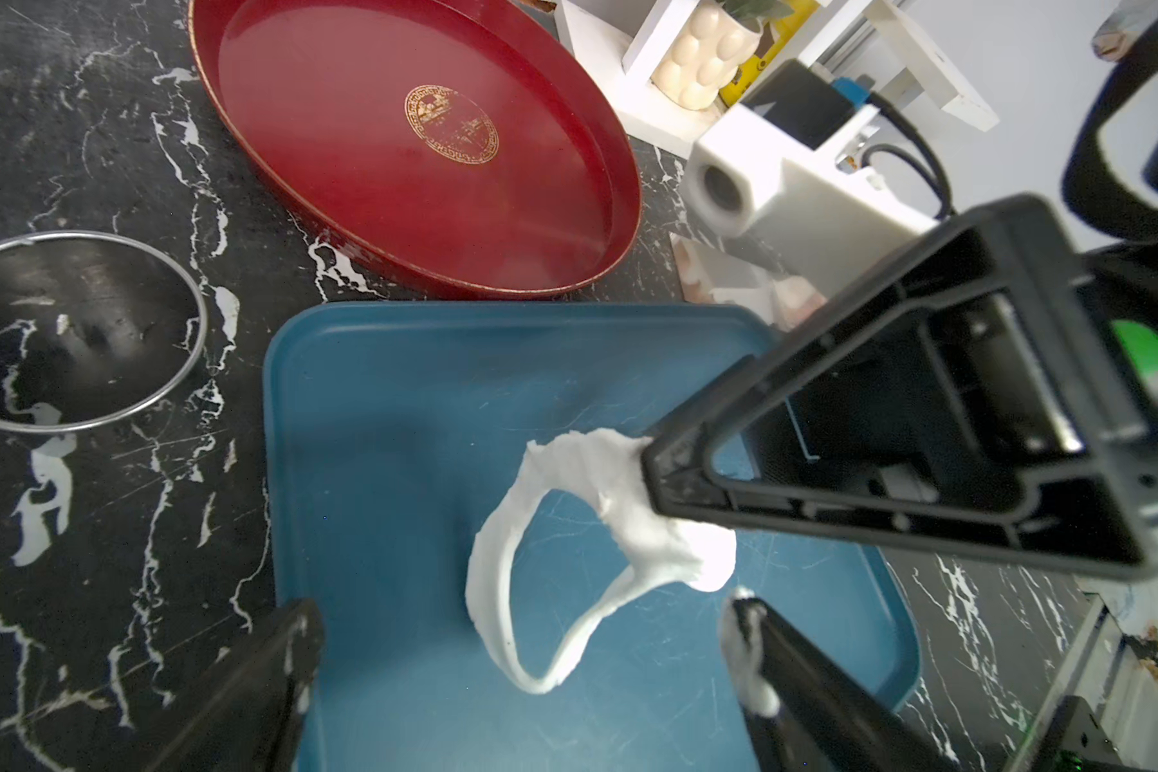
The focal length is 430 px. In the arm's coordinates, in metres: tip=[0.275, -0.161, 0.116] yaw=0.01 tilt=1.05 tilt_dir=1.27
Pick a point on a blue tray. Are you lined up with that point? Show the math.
Blue tray: pixel (413, 395)
Going straight down, the gripper lands at: (410, 625)
Gap right in the image ≈ -0.011 m
Gap up in the image ≈ 0.096 m
Image right, in the arm's axes = (cos(yaw), sin(yaw)) = (cos(0.01), sin(0.01)) = (1.000, 0.010)
Image up, in the arm's axes = (-sin(yaw), cos(yaw)) = (-0.010, 1.000)
Move = gap right · image right + gap up · image up = -0.011 · (1.000, 0.010) + 0.096 · (-0.010, 1.000) = (-0.012, 0.096) m
Goal = tip + move = (0.275, -0.161) + (-0.012, 0.096) = (0.263, -0.065) m
Distance to move = √((-0.012)² + 0.096²) = 0.097 m
Lined up (within 0.02 m)? 0.097 ≥ 0.02, so no
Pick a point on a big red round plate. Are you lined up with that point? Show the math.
Big red round plate: pixel (426, 127)
Going straight down, the gripper lands at: (410, 625)
Gap right in the image ≈ -0.025 m, ignoring height (the point only appears right of the landing spot because of the viewpoint)
Gap up in the image ≈ 0.286 m
Image right, in the arm's axes = (cos(yaw), sin(yaw)) = (cos(0.01), sin(0.01)) = (1.000, 0.010)
Image up, in the arm's axes = (-sin(yaw), cos(yaw)) = (-0.010, 1.000)
Move = gap right · image right + gap up · image up = -0.025 · (1.000, 0.010) + 0.286 · (-0.010, 1.000) = (-0.028, 0.286) m
Goal = tip + move = (0.275, -0.161) + (-0.028, 0.286) = (0.247, 0.125) m
Distance to move = √((-0.028)² + 0.286²) = 0.287 m
Lined up (within 0.02 m)? 0.287 ≥ 0.02, so no
